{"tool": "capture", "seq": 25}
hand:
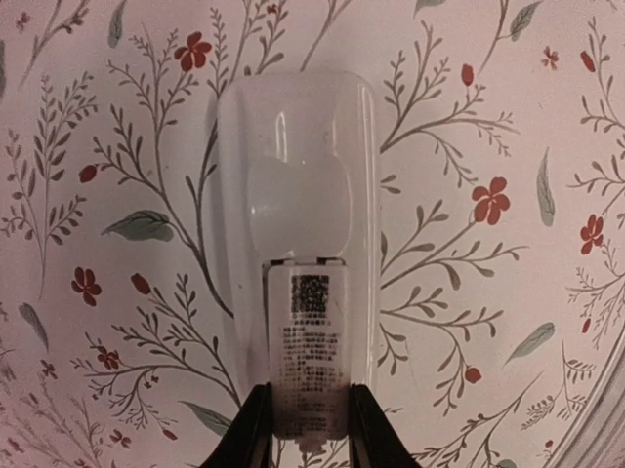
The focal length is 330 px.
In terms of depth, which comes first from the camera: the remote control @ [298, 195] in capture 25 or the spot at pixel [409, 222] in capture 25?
remote control @ [298, 195] in capture 25
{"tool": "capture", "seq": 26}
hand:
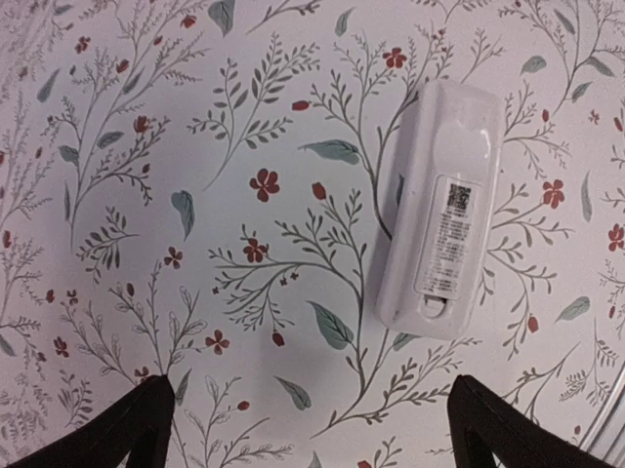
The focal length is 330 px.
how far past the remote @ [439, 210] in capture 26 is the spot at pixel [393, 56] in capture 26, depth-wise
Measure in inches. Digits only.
1.0
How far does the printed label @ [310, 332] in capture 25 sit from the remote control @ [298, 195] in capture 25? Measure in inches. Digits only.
1.5
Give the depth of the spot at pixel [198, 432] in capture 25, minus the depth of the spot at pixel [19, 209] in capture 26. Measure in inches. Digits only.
-2.5
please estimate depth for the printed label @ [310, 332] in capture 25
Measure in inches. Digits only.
3.6
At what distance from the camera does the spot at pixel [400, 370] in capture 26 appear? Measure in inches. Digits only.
6.6
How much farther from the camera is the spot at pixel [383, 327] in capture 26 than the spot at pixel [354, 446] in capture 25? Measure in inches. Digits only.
3.5
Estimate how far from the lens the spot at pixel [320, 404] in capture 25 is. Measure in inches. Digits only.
3.5
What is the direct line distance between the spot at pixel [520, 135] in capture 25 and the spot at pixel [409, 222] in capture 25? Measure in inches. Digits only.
2.3
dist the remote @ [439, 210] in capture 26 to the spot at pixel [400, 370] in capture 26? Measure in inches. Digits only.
3.6
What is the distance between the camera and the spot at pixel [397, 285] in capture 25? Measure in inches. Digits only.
4.7
